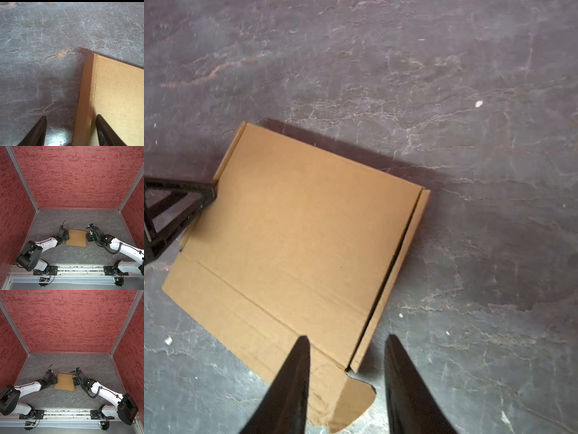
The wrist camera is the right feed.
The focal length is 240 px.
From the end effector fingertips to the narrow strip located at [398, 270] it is 97 millimetres.
